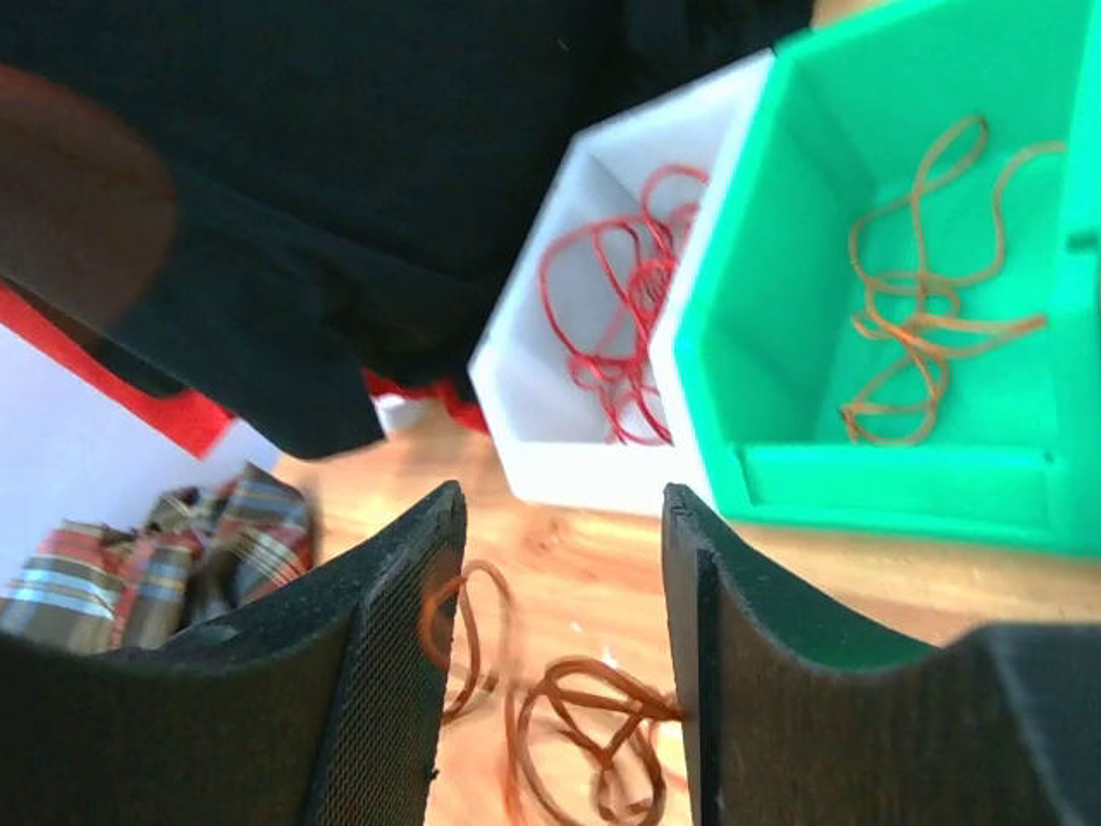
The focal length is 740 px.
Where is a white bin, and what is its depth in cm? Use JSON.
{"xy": [573, 472], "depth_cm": 31.3}
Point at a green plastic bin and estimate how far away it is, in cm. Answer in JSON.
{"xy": [928, 61], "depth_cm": 26.2}
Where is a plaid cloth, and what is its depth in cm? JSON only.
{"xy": [112, 589], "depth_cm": 47.3}
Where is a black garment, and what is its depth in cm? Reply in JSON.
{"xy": [356, 124], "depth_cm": 33.8}
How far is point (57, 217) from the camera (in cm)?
26.0
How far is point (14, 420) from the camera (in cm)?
58.4
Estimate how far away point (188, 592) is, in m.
0.483
